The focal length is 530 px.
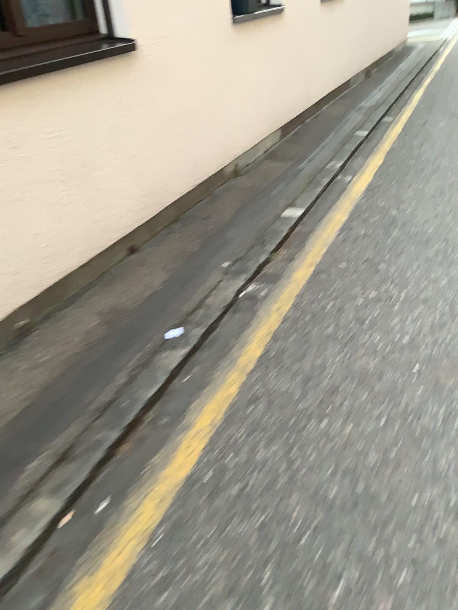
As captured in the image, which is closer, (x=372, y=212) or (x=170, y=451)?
(x=170, y=451)

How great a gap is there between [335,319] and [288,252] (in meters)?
0.80

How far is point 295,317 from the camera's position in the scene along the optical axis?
7.84ft

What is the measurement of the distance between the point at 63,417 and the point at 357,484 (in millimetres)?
1013

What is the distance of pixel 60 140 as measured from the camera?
237 cm

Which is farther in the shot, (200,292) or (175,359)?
(200,292)

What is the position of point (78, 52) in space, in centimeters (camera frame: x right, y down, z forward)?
(-68, -114, 238)

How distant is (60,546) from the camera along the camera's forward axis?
1.44 meters

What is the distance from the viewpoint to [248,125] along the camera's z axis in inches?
175

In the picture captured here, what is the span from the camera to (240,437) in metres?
1.76

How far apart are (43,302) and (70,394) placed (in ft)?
2.10

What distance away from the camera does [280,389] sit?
1952mm

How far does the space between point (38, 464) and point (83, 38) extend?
6.57ft

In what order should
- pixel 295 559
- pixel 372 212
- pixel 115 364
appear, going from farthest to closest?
1. pixel 372 212
2. pixel 115 364
3. pixel 295 559

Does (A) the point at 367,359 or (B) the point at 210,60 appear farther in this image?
(B) the point at 210,60

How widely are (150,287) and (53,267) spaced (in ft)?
1.57

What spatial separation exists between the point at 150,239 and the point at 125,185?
1.34ft

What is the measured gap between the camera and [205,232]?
324 cm

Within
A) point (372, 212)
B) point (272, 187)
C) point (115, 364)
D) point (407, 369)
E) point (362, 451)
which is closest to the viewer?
point (362, 451)

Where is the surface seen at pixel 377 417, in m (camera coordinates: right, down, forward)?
(0.49, 0.37, 1.77)

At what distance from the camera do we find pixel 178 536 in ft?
4.72

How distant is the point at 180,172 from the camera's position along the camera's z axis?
3.46 meters

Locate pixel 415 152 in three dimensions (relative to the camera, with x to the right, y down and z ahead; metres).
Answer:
(1.64, -1.34, 4.66)
